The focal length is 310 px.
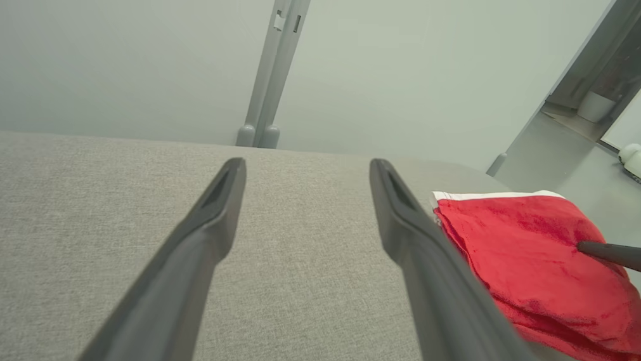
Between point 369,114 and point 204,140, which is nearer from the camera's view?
point 204,140

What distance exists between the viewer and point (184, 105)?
57.7cm

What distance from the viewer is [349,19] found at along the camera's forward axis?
613mm

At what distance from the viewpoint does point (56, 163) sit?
0.809 ft

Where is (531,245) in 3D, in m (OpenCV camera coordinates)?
(0.216, 0.065, 0.332)

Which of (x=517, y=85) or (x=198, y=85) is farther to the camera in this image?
(x=517, y=85)

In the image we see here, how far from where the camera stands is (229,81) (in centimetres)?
58.4

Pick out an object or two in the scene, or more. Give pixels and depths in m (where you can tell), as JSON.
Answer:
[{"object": "garment", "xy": [525, 263]}, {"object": "grey post", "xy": [274, 40], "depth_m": 0.573}]

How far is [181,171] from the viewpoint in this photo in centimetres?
29.9

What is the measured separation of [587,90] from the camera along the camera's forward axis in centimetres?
353.8

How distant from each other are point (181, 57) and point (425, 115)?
0.654 metres

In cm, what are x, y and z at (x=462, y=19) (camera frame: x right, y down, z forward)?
(34.4, -38.8, 72.7)

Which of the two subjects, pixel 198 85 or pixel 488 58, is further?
pixel 488 58

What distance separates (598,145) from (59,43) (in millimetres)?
4468

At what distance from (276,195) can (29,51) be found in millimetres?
466

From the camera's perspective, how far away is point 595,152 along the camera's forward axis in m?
3.168

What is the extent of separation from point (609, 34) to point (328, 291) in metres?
4.616

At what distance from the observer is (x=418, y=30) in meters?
0.696
